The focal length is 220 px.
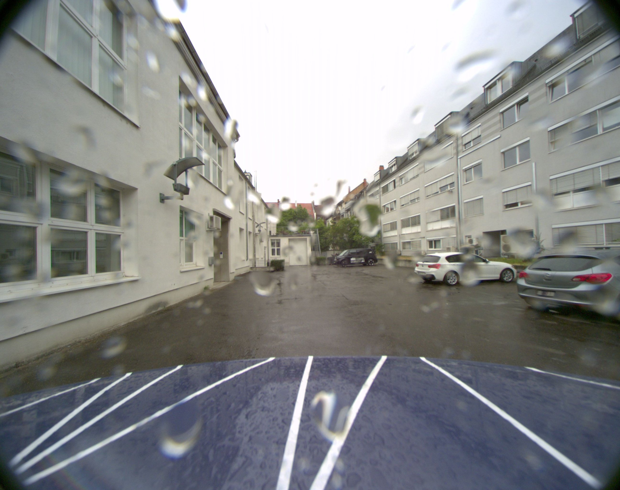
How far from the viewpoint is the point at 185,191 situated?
7271 mm

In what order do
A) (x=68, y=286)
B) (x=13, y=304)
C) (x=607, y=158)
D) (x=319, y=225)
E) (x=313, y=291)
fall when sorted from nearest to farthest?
(x=13, y=304) → (x=68, y=286) → (x=313, y=291) → (x=607, y=158) → (x=319, y=225)

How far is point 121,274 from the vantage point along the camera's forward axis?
200 inches

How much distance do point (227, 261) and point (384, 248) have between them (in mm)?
28750

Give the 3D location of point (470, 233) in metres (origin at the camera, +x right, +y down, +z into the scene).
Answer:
(14.19, -1.27, 19.39)

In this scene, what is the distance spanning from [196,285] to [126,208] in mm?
3724

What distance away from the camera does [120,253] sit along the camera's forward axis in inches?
200

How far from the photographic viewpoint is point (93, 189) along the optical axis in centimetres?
449

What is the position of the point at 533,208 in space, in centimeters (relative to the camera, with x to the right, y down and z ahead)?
(1488, -263, 1460)

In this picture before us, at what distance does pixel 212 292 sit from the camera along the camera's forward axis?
30.2ft

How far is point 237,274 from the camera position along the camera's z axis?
1526 cm

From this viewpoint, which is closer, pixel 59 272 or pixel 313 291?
pixel 59 272

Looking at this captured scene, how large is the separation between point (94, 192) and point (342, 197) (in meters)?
52.9

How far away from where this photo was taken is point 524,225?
15.1m

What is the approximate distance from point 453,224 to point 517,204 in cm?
505

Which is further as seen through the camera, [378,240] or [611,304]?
[378,240]

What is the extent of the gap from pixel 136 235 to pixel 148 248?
49 centimetres

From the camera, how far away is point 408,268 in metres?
19.3

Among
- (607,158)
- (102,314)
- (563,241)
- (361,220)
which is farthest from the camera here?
(361,220)

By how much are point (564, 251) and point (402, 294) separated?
1258 cm

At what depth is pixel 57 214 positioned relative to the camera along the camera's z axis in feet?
19.7

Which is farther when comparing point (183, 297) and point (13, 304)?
point (183, 297)

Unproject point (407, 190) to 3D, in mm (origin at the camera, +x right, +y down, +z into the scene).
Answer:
(12683, -7429, 28574)
